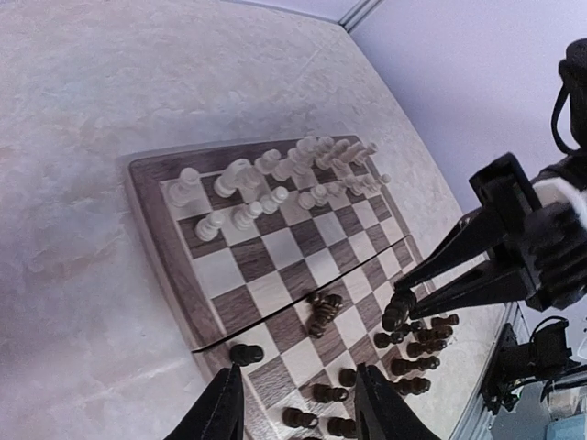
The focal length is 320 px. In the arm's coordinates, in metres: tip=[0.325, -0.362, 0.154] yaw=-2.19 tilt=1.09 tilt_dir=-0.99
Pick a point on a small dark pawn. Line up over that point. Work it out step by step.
Small dark pawn: at (325, 394)
Where the gripper would land: (179, 379)
Offset right in the image ≈ 0.100 m
Offset up in the image ≈ -0.008 m
Image right, in the arm's axes = (cos(yaw), sin(yaw)) = (cos(-2.19), sin(-2.19)) = (-0.580, -0.814)
Image up, in the arm's axes = (-sin(yaw), cos(yaw)) = (0.814, -0.580)
Move = offset right · image right + offset up · image up = 0.100 · (-0.580, -0.814) + (-0.008) · (0.814, -0.580) = (-0.065, -0.077) m
Goal = tip + move = (0.325, -0.362) + (-0.065, -0.077) = (0.260, -0.439) m
Length of the move = √((-0.065)² + (-0.077)²) = 0.101 m
Lined up already (within 0.02 m)? 0.101 ≥ 0.02, so no
